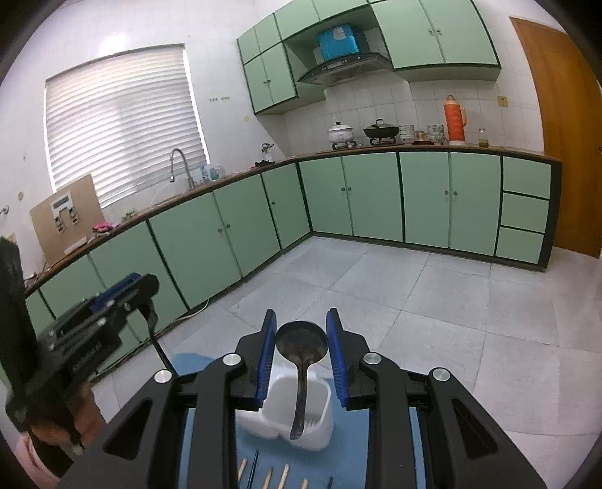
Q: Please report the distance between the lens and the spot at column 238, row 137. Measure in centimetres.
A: 205.4
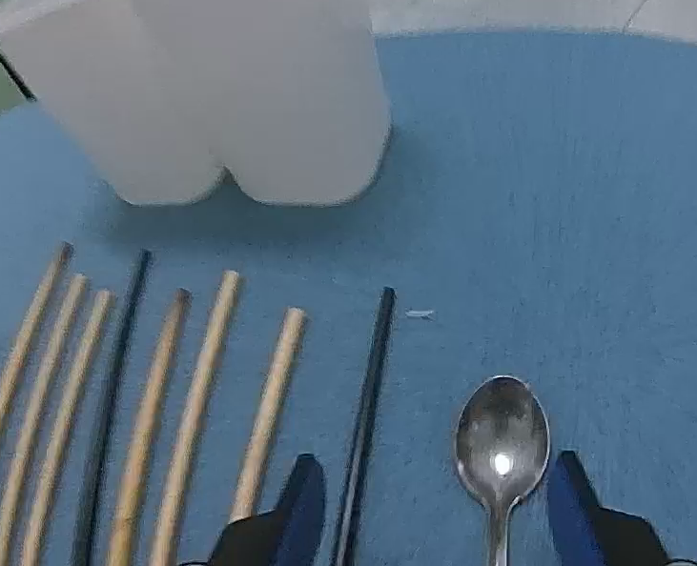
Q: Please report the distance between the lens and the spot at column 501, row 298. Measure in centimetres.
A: 19.7
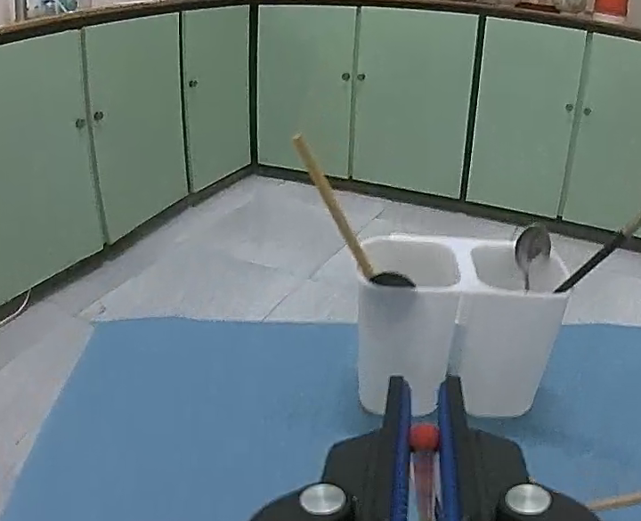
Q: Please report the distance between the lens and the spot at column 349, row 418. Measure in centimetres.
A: 41.2
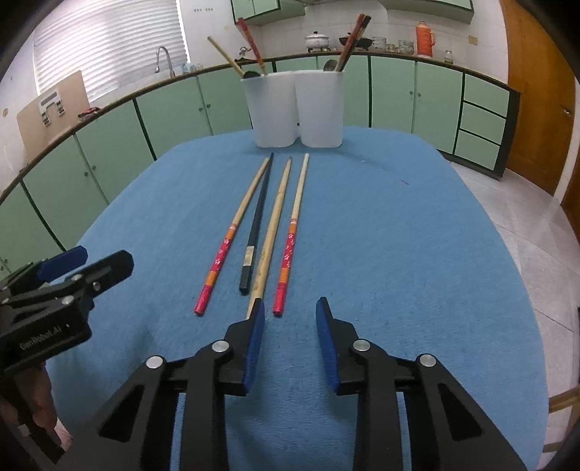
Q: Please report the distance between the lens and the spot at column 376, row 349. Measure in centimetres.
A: 7.4
